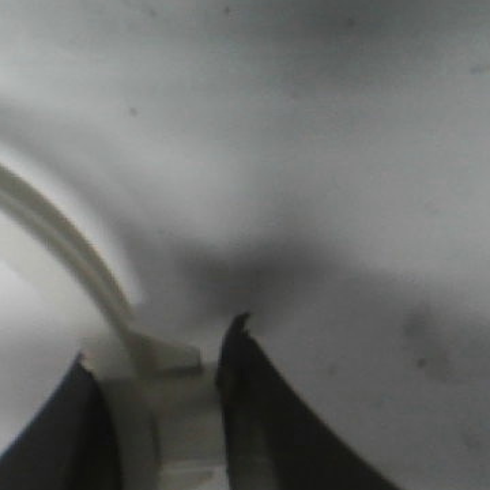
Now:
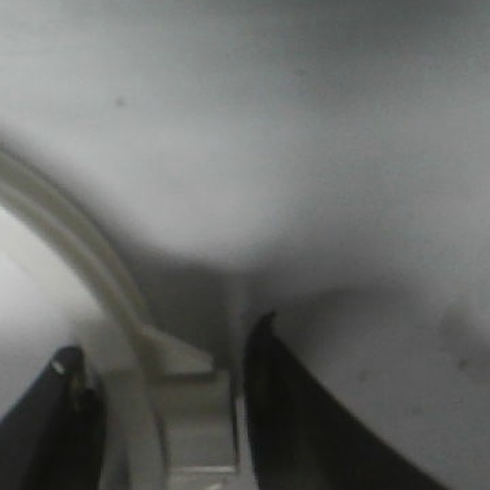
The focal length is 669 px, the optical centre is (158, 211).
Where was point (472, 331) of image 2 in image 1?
[432, 333]
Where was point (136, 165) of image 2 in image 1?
[145, 168]
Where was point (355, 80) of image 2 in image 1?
[342, 106]
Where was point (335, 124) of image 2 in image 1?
[322, 143]
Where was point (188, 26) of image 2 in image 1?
[199, 49]
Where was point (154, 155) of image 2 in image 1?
[161, 160]
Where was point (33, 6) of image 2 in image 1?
[63, 21]
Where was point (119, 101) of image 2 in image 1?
[133, 110]
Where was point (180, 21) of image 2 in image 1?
[192, 43]
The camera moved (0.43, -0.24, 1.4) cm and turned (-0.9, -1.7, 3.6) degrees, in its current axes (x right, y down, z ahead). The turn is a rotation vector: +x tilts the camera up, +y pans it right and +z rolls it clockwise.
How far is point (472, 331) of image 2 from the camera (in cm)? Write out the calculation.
In image 1: (432, 333)
Lens distortion: small
With the camera's turn undone = (432, 333) rotated by (0.9, 1.7, -3.6) degrees = (462, 305)
Disparity in y = 305 - 331 = -26 px
Pixels from centre = 305 - 211 = 94 px
Depth = (focal length · move down - pixels from centre · move ahead) / disparity = (669 · (-0.24) - 94 · 1.4) / (-26) = (-160.56 - 131.6) / (-26) = -292.16 / (-26) = 11.2 cm
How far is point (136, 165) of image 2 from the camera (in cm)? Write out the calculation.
In image 1: (145, 168)
Lens distortion: small
With the camera's turn undone = (145, 168) rotated by (0.9, 1.7, -3.6) degrees = (162, 158)
Disparity in x = 162 - 136 = 26 px
Pixels from centre = 162 - 158 = 4 px
Depth = (focal length · move right - pixels from centre · move ahead) / disparity = (669 · 0.43 - 4 · 1.4) / 26 = (287.67 - 5.6) / 26 = 282.07 / 26 = 10.8 cm
